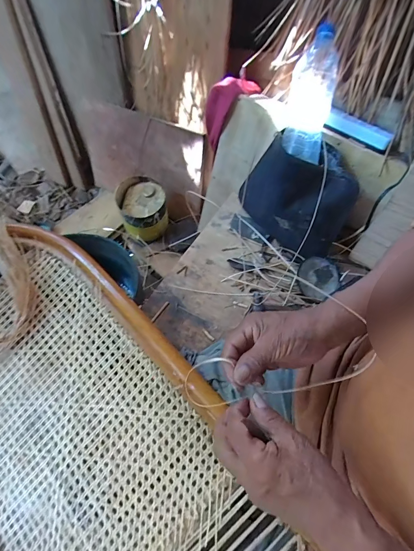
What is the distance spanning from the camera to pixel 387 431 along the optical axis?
277mm

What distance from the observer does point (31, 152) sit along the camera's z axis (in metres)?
1.37

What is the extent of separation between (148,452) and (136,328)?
0.18 metres

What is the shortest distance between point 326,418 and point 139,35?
974mm

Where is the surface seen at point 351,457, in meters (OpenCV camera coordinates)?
(0.155, 0.197, 0.312)

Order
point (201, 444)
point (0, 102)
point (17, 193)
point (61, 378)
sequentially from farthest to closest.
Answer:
point (17, 193)
point (0, 102)
point (61, 378)
point (201, 444)

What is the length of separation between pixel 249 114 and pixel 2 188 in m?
1.29

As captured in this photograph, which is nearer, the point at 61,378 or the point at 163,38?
the point at 61,378

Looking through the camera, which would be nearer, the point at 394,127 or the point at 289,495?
the point at 289,495

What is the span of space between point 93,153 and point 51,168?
0.32m

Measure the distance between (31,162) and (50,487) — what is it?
1428 mm

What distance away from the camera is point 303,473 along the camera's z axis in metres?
0.24

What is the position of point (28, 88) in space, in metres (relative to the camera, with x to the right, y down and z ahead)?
(-0.653, -0.684, 1.056)

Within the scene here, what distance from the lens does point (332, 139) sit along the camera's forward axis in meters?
0.57

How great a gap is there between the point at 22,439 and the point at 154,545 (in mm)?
261

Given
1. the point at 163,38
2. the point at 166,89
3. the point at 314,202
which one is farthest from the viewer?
the point at 166,89

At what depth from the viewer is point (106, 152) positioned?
1.09 metres

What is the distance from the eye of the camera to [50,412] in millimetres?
466

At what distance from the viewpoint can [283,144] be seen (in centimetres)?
52.9

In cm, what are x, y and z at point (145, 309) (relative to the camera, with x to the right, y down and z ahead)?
(-12.5, 6.9, 58.5)

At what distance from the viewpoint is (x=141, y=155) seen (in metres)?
1.04

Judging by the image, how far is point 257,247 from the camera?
0.64 m

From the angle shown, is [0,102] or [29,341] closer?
[29,341]
